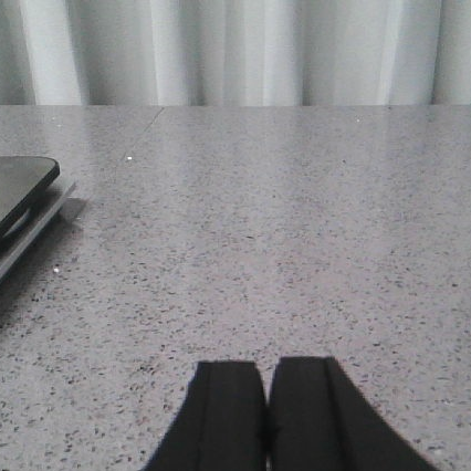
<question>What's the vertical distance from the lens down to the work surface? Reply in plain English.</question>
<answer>It's 0.160 m up.</answer>
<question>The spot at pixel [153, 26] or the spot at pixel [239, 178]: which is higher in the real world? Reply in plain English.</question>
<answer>The spot at pixel [153, 26] is higher.</answer>
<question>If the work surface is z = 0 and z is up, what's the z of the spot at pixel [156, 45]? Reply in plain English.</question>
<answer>It's 0.068 m up.</answer>
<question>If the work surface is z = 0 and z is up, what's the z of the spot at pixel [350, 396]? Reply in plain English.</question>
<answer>Its height is 0.095 m.</answer>
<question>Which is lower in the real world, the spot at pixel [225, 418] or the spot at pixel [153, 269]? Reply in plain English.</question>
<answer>The spot at pixel [153, 269] is lower.</answer>
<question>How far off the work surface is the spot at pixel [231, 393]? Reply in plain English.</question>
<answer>It's 0.094 m up.</answer>
